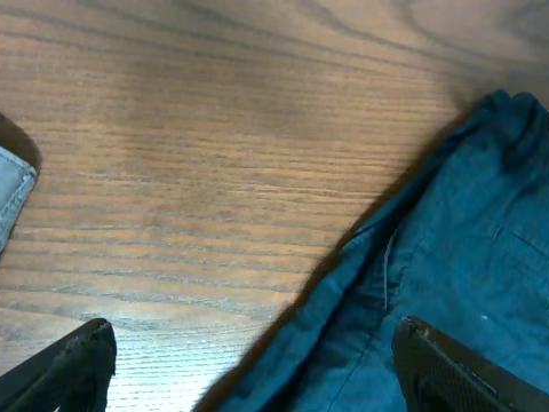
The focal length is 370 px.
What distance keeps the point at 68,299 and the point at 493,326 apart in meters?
0.320

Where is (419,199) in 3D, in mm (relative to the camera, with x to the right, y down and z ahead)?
(107, -5, 281)

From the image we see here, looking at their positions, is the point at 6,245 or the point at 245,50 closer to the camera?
the point at 6,245

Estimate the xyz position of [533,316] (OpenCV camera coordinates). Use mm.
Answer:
(210, 90, 310)

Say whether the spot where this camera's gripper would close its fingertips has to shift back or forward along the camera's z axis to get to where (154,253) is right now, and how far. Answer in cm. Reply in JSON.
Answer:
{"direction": "forward", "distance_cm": 15.7}

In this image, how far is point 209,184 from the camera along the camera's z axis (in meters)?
0.264

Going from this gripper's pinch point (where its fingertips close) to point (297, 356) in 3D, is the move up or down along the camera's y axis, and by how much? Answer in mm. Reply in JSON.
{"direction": "down", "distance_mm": 71}

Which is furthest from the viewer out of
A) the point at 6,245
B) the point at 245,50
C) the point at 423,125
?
the point at 423,125

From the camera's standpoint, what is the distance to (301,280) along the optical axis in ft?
0.922

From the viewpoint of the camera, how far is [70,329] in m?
0.236

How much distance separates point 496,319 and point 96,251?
1.014ft

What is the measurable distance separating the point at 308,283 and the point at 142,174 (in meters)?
0.144

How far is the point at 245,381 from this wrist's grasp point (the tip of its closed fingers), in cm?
18.5

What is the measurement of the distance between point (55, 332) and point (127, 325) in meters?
0.045

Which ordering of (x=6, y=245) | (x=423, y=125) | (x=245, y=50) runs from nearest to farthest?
(x=6, y=245)
(x=245, y=50)
(x=423, y=125)

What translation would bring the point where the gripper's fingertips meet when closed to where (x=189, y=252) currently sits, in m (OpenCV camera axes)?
(-0.054, -0.001, 0.164)

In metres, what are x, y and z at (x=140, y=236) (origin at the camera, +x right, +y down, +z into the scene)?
(-0.092, 0.021, 0.250)

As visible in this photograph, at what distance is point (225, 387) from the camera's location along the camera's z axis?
263 mm

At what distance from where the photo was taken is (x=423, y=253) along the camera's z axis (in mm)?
271

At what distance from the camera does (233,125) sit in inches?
10.64

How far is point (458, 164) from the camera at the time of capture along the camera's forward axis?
28.2cm

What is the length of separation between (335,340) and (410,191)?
12.7cm

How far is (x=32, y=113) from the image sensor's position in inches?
9.20

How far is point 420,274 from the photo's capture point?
271mm

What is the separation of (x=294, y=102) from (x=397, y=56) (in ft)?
0.327

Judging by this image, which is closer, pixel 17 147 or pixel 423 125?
pixel 17 147

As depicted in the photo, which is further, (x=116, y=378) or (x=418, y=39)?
(x=418, y=39)
